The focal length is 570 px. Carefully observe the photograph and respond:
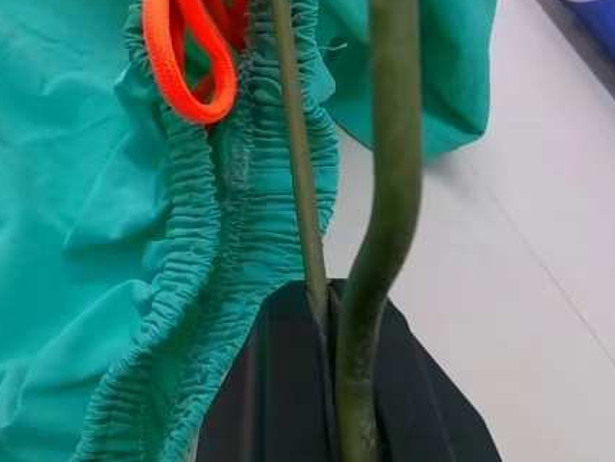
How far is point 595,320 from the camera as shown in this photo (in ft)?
1.020

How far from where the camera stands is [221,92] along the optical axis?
113mm

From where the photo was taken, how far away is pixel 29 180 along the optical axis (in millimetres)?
175

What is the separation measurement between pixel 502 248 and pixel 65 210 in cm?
22.1

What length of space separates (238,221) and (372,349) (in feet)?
0.197

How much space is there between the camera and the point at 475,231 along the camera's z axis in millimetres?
299

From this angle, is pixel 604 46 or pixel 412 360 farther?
pixel 604 46

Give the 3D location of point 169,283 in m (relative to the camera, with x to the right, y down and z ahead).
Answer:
(-0.028, 0.011, 0.115)

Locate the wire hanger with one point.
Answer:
(389,188)

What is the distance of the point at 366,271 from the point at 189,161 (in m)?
0.069

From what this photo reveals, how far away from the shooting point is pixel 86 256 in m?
0.164

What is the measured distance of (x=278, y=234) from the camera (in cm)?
11.8

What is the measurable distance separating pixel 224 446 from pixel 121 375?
2.21 inches

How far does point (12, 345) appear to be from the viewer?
143 mm

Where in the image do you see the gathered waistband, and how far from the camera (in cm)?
(224,260), 11.9 cm

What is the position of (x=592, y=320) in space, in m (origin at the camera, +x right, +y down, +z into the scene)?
(0.151, 0.048, 0.309)

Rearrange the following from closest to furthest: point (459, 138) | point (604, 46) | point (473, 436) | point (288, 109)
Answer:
point (473, 436) < point (288, 109) < point (459, 138) < point (604, 46)

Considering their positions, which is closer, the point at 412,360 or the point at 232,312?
the point at 412,360

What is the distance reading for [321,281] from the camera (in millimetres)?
86
